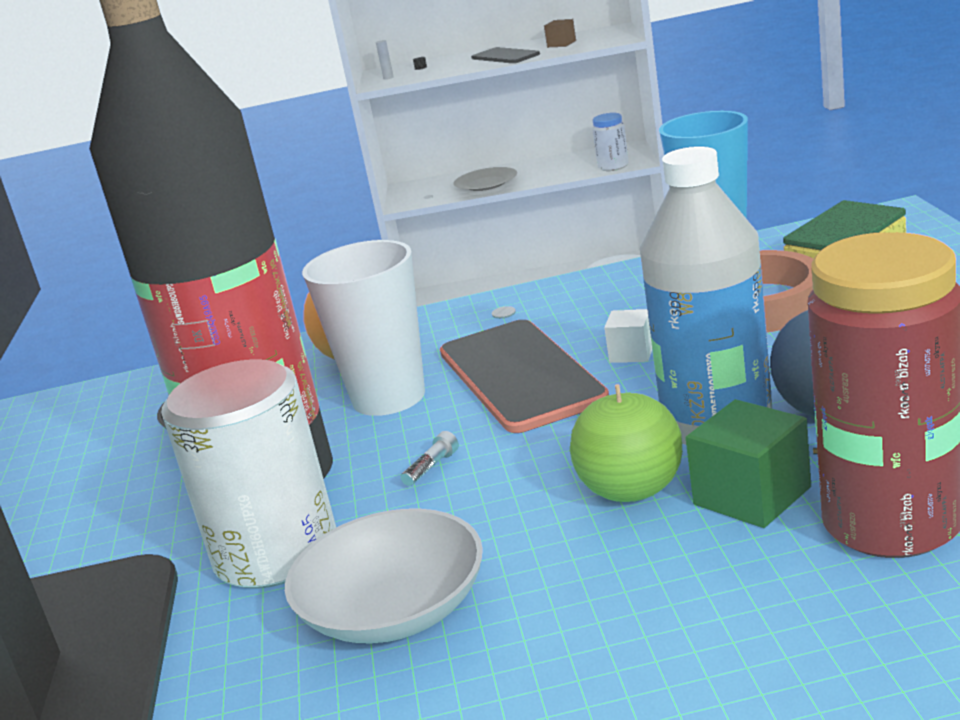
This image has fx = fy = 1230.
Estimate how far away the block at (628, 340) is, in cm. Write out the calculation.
Real size ≈ 3.6 cm
Edges: (624, 310), (631, 361)
Size in pixels = √((631 - 624)² + (361 - 310)²) = 51 px
Depth = focal length · real size / size in pixels = 1230 · 3.6 / 51 = 86.8 cm
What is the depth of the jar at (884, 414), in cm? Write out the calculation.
Real size ≈ 15.9 cm
Edges: (884, 232), (884, 557)
Size in pixels = 557 - 232 = 325 px
Depth = focal length · real size / size in pixels = 1230 · 15.9 / 325 = 60.2 cm
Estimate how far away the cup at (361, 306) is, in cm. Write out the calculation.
Real size ≈ 12.1 cm
Edges: (355, 243), (372, 415)
Size in pixels = √((372 - 355)² + (415 - 243)²) = 173 px
Depth = focal length · real size / size in pixels = 1230 · 12.1 / 173 = 86.0 cm
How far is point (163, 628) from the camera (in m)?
0.65
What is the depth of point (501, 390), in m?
0.83
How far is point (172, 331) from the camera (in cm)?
71.3
